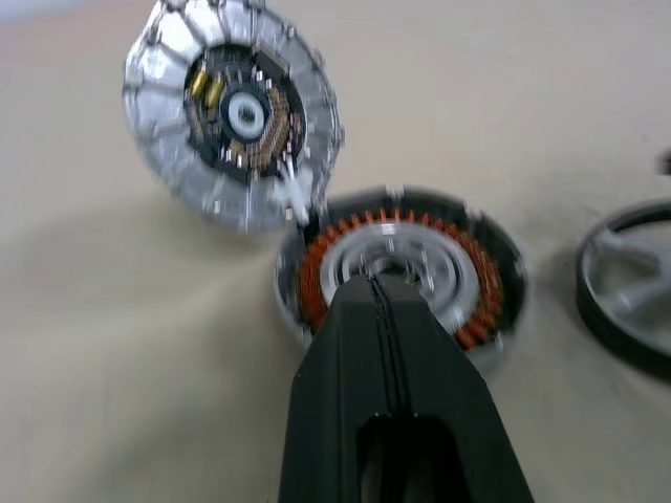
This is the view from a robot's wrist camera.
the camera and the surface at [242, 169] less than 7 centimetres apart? no
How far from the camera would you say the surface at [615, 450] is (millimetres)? 129 millimetres
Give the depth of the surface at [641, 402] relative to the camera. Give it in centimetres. 13.9 centimetres
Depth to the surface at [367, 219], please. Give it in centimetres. 18.3 centimetres
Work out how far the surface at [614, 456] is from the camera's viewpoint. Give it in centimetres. 12.8 centimetres
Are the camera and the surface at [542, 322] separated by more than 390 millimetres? no
